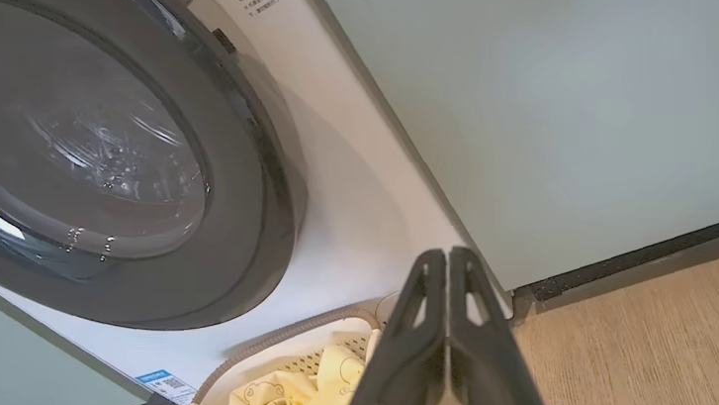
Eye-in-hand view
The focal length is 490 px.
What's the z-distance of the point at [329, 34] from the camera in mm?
436 mm

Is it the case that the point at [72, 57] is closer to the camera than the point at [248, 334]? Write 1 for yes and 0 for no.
1

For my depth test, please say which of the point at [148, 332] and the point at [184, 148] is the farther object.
The point at [148, 332]

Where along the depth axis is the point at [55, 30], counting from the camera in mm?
461 mm

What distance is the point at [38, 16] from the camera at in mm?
447 mm

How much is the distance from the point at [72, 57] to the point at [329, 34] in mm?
234 mm

